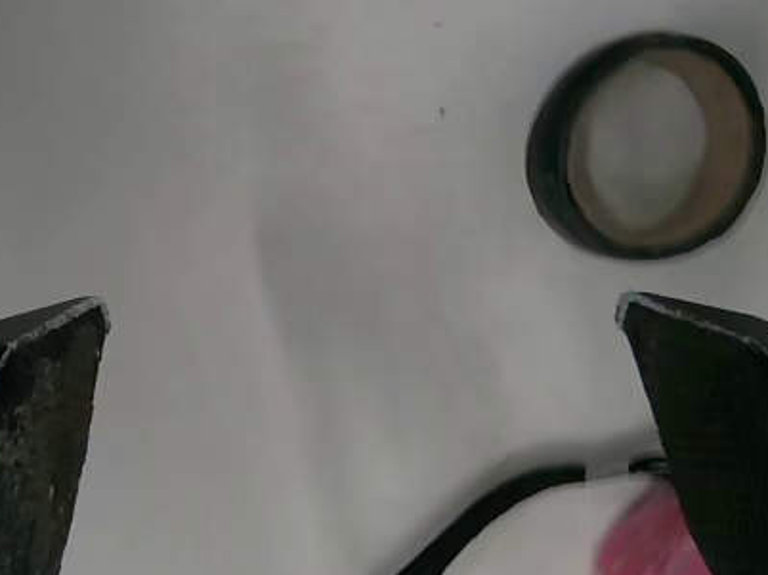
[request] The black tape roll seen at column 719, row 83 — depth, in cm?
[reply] 14.3 cm
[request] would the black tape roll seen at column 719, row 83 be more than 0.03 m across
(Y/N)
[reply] Y
